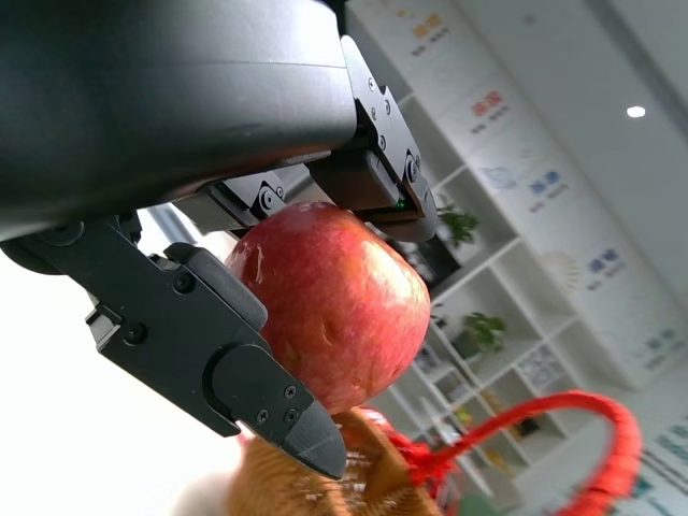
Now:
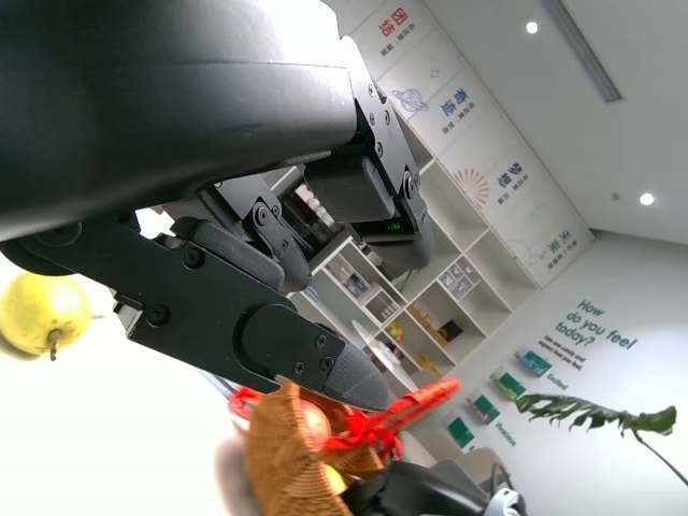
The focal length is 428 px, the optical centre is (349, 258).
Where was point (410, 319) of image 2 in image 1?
[481, 405]
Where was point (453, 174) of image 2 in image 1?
[539, 255]
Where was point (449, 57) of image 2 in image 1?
[542, 139]
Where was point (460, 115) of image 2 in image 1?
[551, 196]
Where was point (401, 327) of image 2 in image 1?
[471, 412]
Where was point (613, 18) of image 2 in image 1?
out of view
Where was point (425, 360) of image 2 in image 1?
[495, 454]
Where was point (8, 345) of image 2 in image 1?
hidden
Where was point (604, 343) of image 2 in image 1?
out of view
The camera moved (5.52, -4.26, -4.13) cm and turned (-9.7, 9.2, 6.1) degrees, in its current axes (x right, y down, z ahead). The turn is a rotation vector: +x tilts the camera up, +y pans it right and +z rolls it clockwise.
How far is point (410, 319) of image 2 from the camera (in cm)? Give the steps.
In image 1: (481, 405)
Lens distortion: small
With the camera's turn undone = (481, 405) rotated by (9.7, -9.2, -6.1) degrees = (415, 314)
Disparity in x = 415 - 410 = 5 px, too small to triangulate
Depth by eye ~ 406.2 cm
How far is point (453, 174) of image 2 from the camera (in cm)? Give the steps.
In image 1: (539, 255)
Lens distortion: small
With the camera's turn undone = (539, 255) rotated by (9.7, -9.2, -6.1) degrees = (459, 168)
Disparity in x = 459 - 453 = 6 px, too small to triangulate
Depth by eye ~ 368.6 cm
